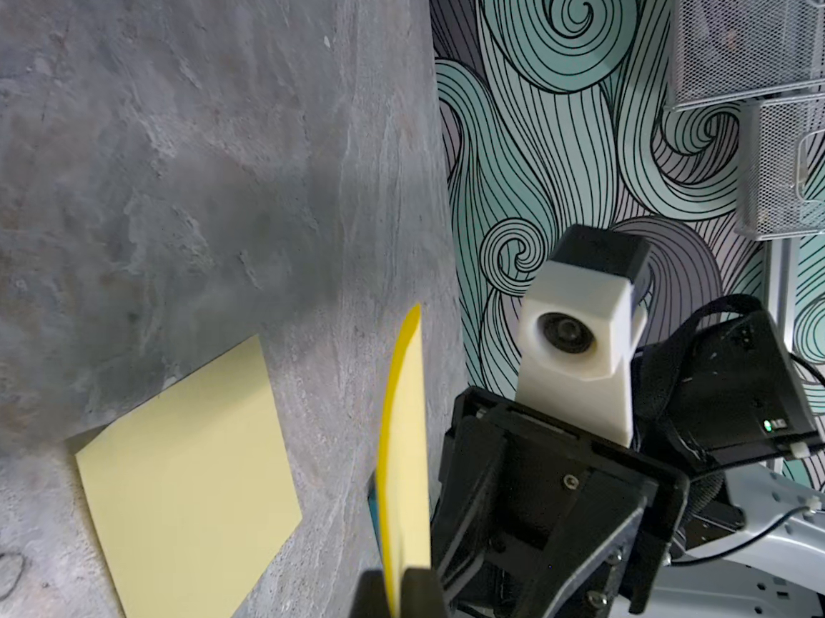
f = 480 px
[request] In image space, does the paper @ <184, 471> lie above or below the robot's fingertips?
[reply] above
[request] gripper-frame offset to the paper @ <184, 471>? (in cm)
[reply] 9.9 to the left, 7.1 down and 10.7 forward
